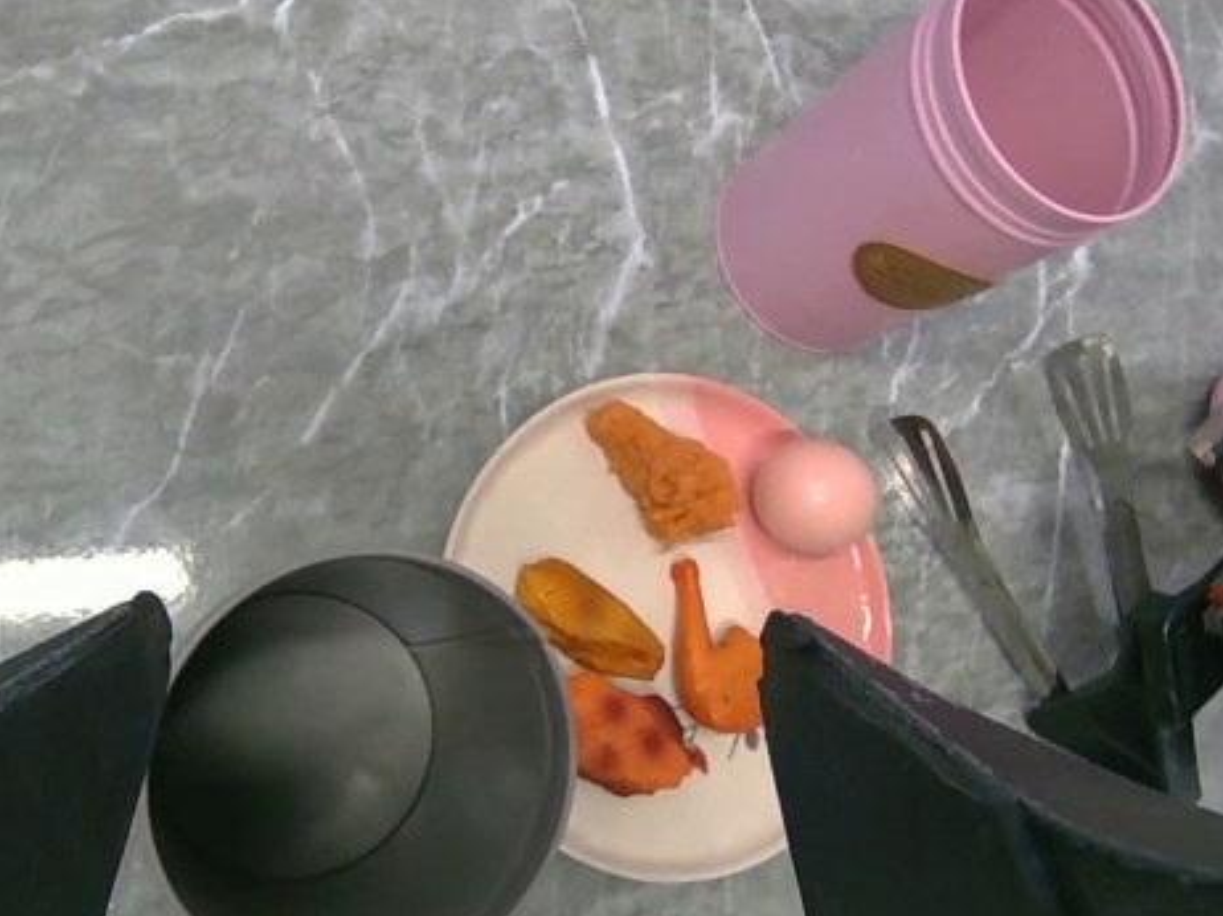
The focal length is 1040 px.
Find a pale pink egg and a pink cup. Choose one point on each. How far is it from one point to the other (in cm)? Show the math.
Pale pink egg: at (814, 488), depth: about 42.3 cm
Pink cup: at (1015, 123), depth: about 42.6 cm
Offset in the image plane: about 17.4 cm
Depth offset = 42.6 - 42.3 = 0.3 cm
Total distance = sqrt(offset in the image plane^2 + depth offset^2) = sqrt(17.4^2 + 0.3^2) = 17.4 cm
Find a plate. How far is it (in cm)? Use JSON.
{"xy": [549, 499], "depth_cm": 42.7}
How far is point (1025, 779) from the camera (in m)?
0.09
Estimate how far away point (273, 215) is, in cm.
41.9
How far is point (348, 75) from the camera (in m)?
0.44
